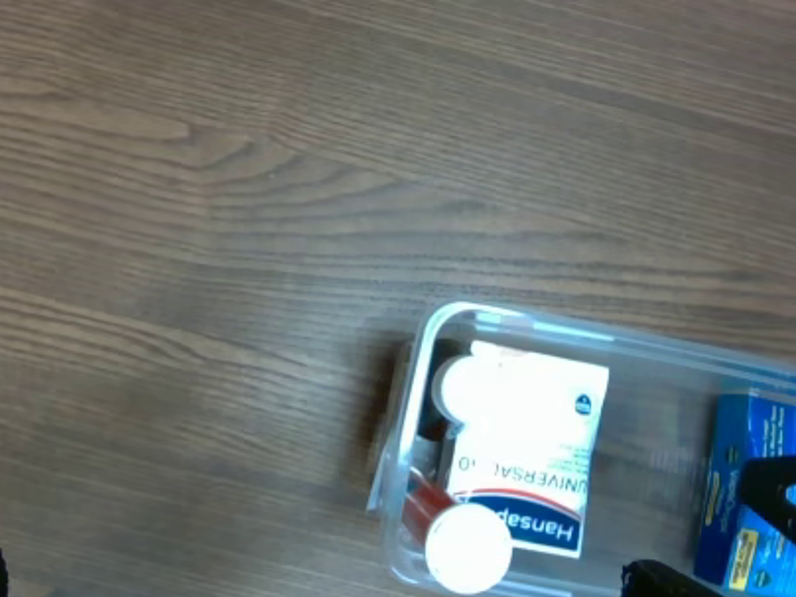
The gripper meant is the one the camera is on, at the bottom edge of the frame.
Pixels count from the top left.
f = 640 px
Q1. which closer to fingertip, the white cap at 467,534 or the blue box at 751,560
A1. the white cap

